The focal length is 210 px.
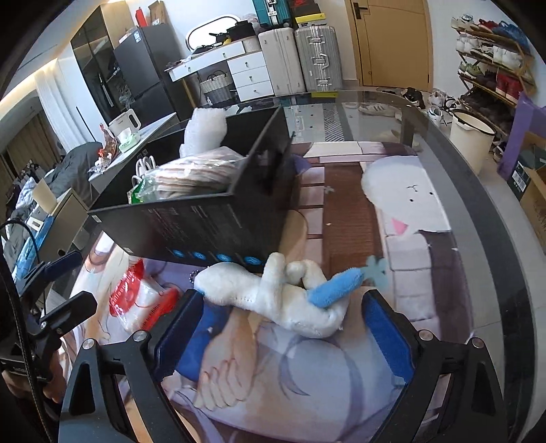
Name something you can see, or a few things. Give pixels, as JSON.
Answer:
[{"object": "glass table", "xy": [446, 152]}]

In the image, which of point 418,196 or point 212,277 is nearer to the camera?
point 212,277

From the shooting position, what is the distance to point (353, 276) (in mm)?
97

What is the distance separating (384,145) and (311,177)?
0.111 meters

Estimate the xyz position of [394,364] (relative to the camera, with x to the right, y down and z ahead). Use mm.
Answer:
(46, 53, 66)

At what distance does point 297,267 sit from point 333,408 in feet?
0.283

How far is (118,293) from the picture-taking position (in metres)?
0.131

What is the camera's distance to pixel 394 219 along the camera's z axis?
0.499ft

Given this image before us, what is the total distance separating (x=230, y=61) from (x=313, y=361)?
7.106ft

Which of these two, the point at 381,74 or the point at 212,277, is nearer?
the point at 212,277

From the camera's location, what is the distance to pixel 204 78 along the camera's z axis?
1742mm

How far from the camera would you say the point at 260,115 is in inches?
6.39

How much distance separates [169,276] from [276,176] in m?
0.123

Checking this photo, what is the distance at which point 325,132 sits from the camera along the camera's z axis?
265 mm

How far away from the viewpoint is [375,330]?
91 mm

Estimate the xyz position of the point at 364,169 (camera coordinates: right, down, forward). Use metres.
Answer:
(0.083, -0.069, 0.196)

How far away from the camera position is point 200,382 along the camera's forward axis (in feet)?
0.341

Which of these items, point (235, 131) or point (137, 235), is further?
point (235, 131)
